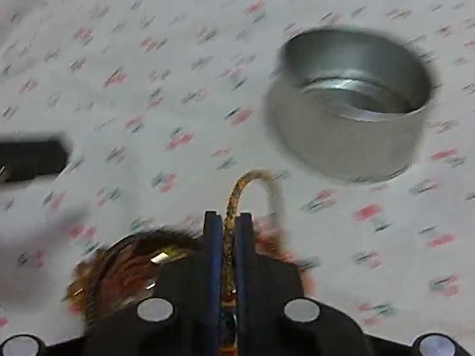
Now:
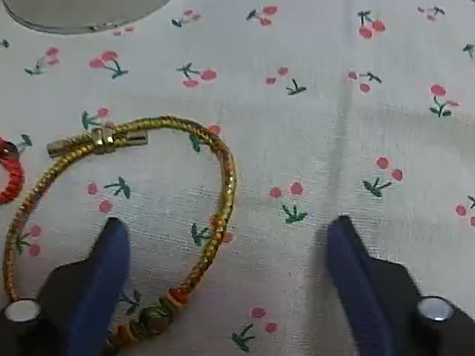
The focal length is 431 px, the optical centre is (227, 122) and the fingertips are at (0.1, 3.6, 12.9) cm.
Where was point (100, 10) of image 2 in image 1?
[361, 167]
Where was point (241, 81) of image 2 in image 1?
[464, 248]
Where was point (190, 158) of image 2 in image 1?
[431, 297]
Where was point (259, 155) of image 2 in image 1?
out of view
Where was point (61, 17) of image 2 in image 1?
[333, 167]
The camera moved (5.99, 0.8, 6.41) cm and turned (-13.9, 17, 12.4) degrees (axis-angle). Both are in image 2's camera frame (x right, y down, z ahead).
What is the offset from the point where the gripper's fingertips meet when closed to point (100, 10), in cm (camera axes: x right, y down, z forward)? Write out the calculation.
Match in image 1: (361, 167)
Lens distortion: too large to triangulate
Depth by eye ≈ 17.6 cm
Right of the camera ≈ -5.5 cm
Down from the camera ≈ -4.8 cm
From the fingertips = (right, down, depth) − fingertips = (-5.5, -4.8, 17.6) − (0.1, 3.6, 12.9) = (-5.6, -8.4, 4.7) cm
Between the fingers? no
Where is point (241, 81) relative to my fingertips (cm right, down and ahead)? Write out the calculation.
Match in image 1: (464, 248)
Lens distortion: too large to triangulate
Depth by eye ≈ 15.7 cm
Right of the camera = (x − centre x) × depth / focal length = (241 − 227) × 15.7 / 431 = 0.5 cm
Down from the camera = (y − centre y) × depth / focal length = (81 − 122) × 15.7 / 431 = -1.5 cm
From the fingertips = (right, down, depth) − fingertips = (0.5, -1.5, 15.7) − (0.1, 3.6, 12.9) = (0.4, -5.1, 2.8) cm
Between the fingers? no
